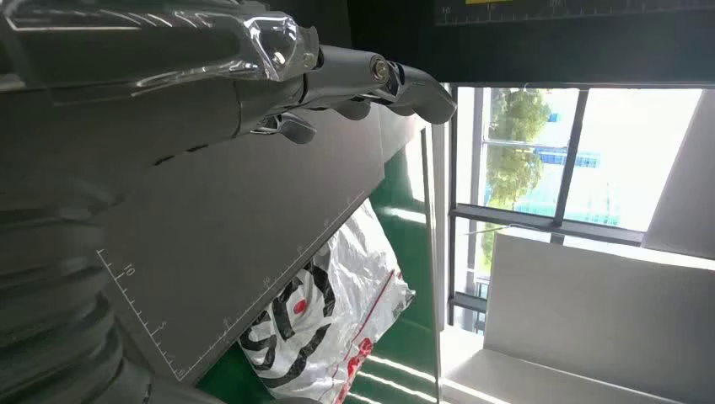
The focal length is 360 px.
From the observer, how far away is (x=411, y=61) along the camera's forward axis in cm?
37.9

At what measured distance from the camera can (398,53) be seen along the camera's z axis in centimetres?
38.3
